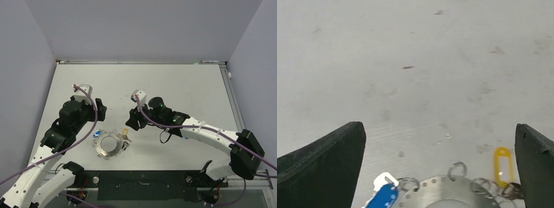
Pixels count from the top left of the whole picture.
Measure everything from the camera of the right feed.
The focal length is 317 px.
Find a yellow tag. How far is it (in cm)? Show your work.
Pixel: (502, 166)
Edge pixels: (501, 146), (505, 185)
Size in the image = sqrt((505 - 501)^2 + (185 - 146)^2) = 39 px
Physical size ≈ 4.6 cm
Depth = focal length * physical size / size in the image = 317 * 4.6 / 39 = 37.4 cm
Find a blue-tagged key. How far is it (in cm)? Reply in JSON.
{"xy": [380, 204], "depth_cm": 35.2}
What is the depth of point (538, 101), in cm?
42.0
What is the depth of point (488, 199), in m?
0.37
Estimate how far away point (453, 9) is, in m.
0.44
